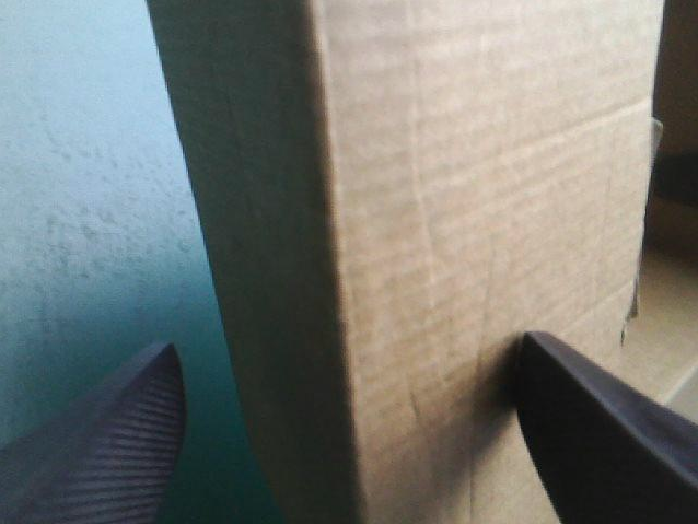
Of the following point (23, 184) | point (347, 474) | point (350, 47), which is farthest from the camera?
point (23, 184)

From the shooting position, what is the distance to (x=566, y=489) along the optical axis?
10.1 centimetres

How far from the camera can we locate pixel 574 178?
11.7 centimetres

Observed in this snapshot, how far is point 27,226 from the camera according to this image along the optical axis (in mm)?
302

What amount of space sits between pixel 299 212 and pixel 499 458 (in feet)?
0.261

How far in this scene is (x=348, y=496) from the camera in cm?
10.2

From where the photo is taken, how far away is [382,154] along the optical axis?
0.262ft

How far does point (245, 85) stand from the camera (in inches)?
3.30

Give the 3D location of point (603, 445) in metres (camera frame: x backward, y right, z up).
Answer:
(-0.087, 0.039, -0.028)

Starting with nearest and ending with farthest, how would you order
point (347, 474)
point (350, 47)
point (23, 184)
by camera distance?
point (350, 47)
point (347, 474)
point (23, 184)

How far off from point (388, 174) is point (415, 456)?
0.182ft

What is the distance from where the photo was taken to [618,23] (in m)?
0.111

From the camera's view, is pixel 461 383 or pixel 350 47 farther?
pixel 461 383

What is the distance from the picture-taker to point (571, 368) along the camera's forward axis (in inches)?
3.88

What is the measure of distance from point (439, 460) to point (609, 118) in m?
0.082

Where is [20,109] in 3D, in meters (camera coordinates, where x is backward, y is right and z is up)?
(-0.314, -0.192, 0.089)

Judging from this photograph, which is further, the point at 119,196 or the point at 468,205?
the point at 119,196

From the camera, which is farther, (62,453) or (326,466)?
(326,466)

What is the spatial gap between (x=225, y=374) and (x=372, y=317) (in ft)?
0.931

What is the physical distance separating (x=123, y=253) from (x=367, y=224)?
0.288m

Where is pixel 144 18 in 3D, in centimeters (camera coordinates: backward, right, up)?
(-38.3, -14.7, 17.6)

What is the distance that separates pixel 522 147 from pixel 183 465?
28.3cm

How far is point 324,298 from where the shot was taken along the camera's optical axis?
8.5 cm
